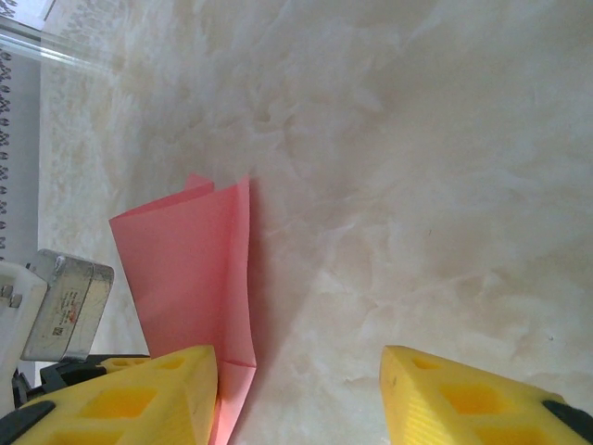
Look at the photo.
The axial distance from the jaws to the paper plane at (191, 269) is 111 mm.
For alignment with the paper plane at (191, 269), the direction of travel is left.
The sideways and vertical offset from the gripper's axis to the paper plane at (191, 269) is 61 mm to the left and 42 mm down.
